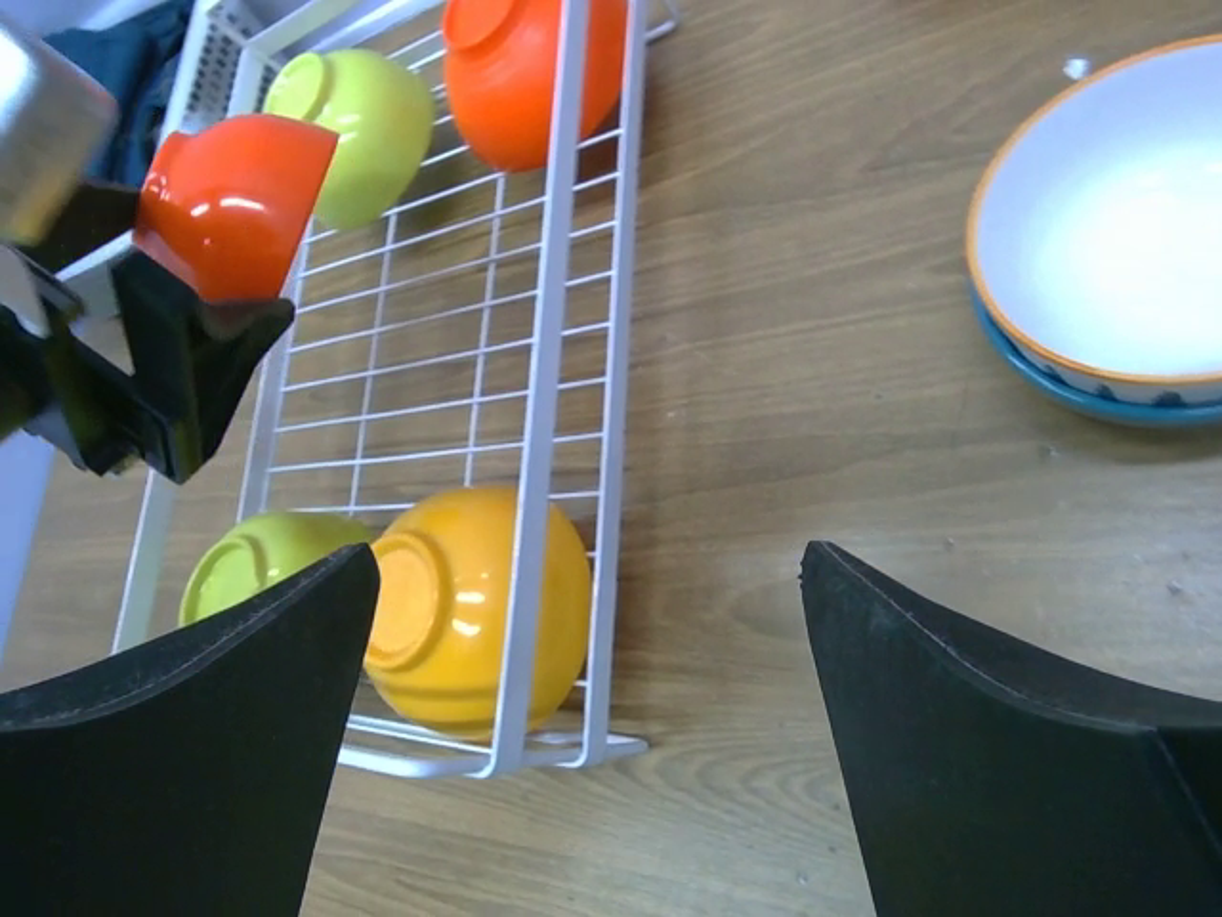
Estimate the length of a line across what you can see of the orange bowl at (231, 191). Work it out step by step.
Real span ≈ 6.8 cm
Edge pixels: (150, 171), (304, 229)
Apparent span = √((304 - 150)² + (229 - 171)²) = 165 px
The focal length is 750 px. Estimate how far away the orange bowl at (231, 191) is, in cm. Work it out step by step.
Depth = focal length × real span / apparent span = 750 × 6.8 / 165 = 30.9 cm
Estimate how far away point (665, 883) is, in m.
0.311
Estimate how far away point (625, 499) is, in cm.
36.7
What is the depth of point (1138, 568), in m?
0.251
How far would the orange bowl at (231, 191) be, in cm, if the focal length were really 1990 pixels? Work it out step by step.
Depth = focal length × real span / apparent span = 1990 × 6.8 / 165 = 82.0 cm
